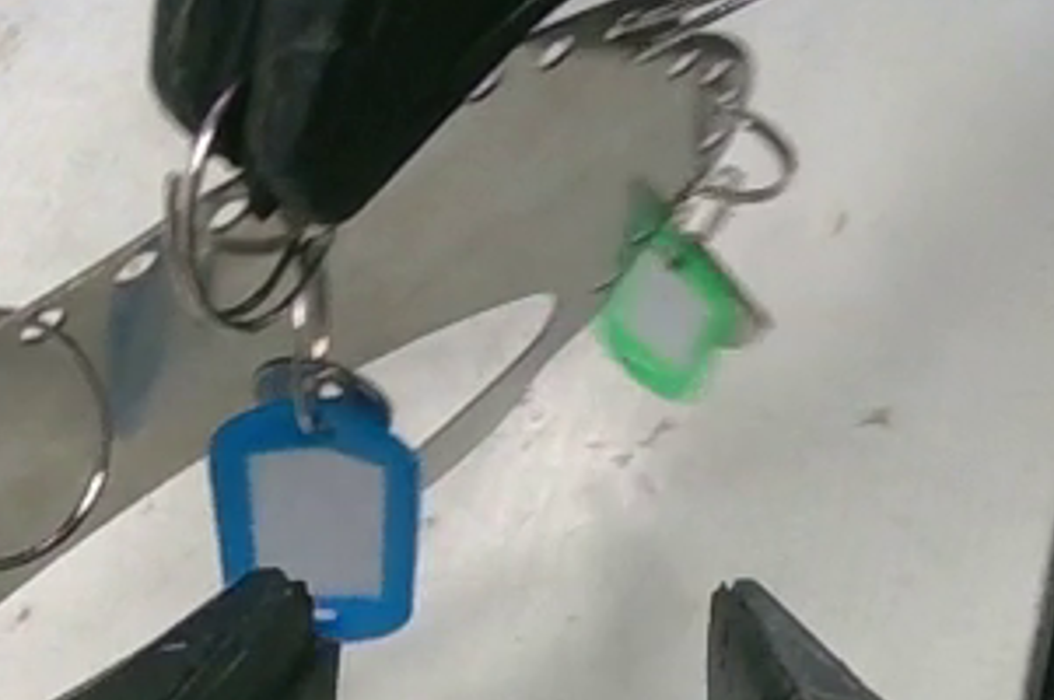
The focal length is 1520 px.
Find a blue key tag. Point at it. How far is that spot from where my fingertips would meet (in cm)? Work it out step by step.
Where the fingertips would meet: pixel (506, 604), depth ≈ 14.9 cm
Blue key tag: pixel (313, 474), depth ≈ 15.2 cm
Ahead = object depth - fingertip depth = 15.2 - 14.9 = 0.3 cm
Right of the fingertips ≈ -1.9 cm
Down from the fingertips ≈ -1.3 cm
Distance = √(ahead² + right² + down²) = √(0.3² + (-1.9)² + (-1.3)²) = 2.3 cm
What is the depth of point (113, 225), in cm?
32.2
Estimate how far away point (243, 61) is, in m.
0.12
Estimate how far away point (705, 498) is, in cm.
28.8
